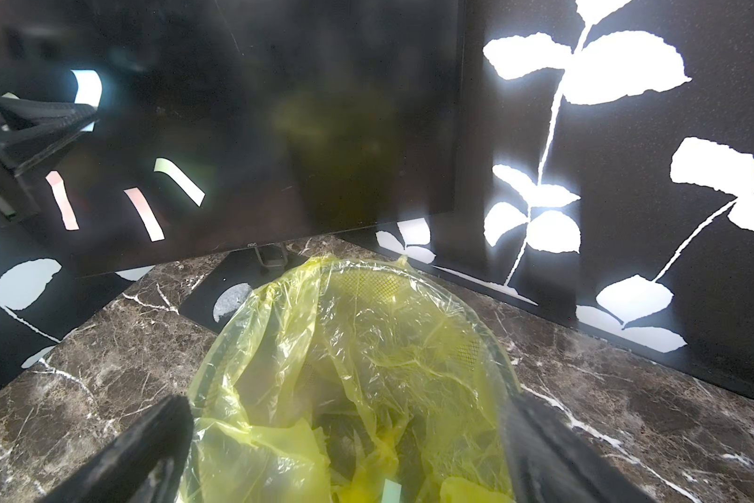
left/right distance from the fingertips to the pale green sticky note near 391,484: Right: 0.055 meters
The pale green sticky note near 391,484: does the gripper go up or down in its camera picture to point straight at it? Down
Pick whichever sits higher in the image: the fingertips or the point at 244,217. The point at 244,217
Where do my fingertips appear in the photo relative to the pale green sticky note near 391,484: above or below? Above
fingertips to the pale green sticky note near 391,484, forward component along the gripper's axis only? 0.140 meters
